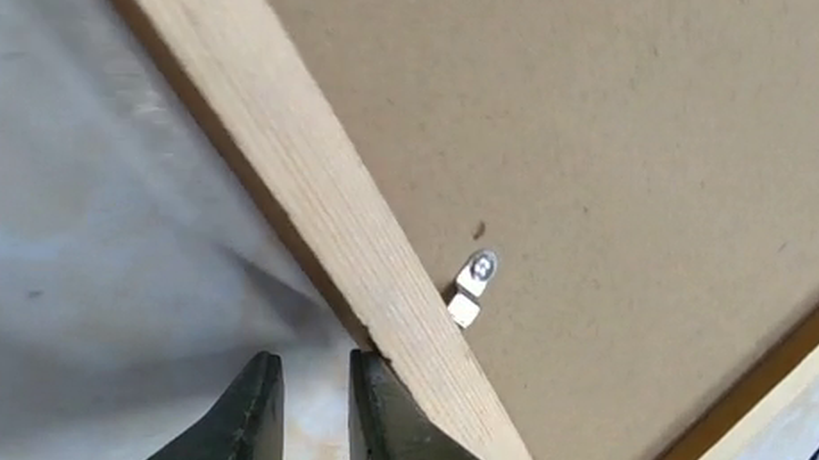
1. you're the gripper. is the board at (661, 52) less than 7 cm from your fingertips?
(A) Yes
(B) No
B
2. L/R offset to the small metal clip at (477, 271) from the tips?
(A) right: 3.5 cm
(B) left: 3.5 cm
A
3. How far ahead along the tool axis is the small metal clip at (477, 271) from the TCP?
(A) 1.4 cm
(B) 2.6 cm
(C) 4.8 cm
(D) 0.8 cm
B
